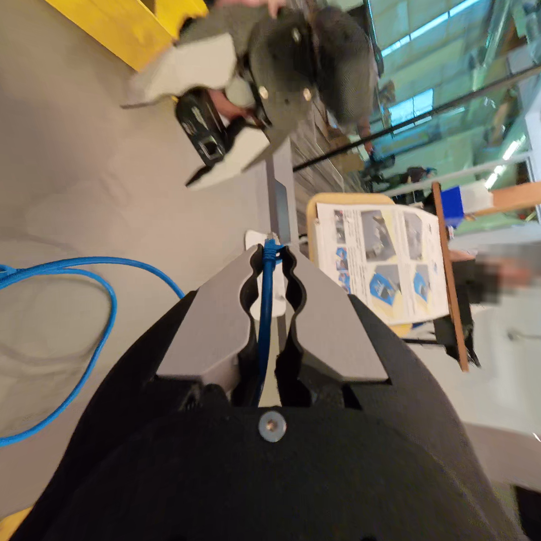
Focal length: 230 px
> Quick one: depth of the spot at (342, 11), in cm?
15.5 cm.
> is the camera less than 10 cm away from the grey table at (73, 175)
No.
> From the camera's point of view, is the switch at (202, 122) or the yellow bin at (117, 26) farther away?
The yellow bin.
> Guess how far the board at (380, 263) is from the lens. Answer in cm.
52.7 cm.
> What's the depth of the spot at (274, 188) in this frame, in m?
0.723 m.
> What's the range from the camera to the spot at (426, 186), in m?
3.632 m.
